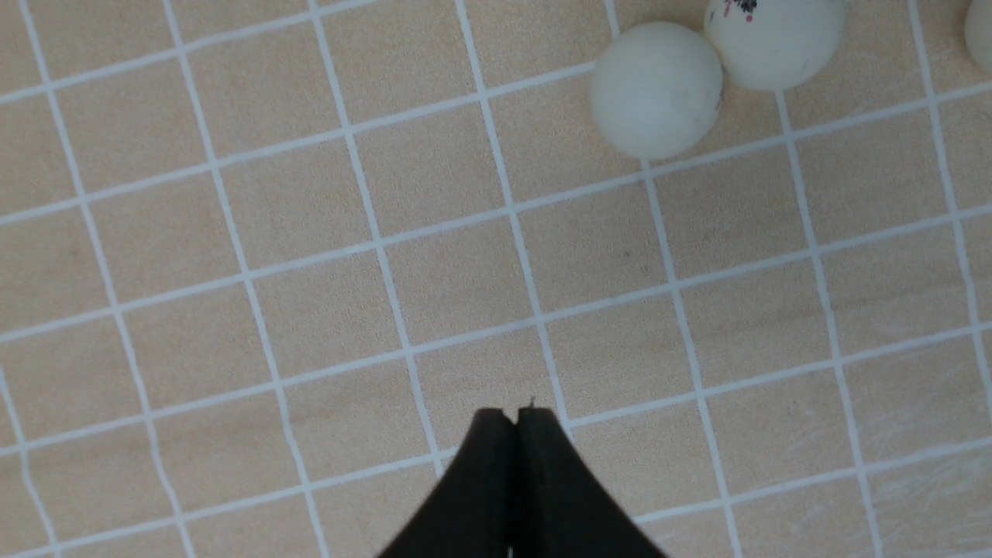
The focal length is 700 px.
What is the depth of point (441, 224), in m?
0.24
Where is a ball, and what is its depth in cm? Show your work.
Location: (656, 90)
Edges: (591, 84), (721, 97)
Apparent size = sqrt((721 - 591)**2 + (97 - 84)**2) = 131 px
Physical size ~ 3.7 cm
Depth = focal length * physical size / apparent size = 700 * 3.7 / 131 = 19.8 cm
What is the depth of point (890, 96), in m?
0.23
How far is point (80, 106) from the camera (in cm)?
23.8
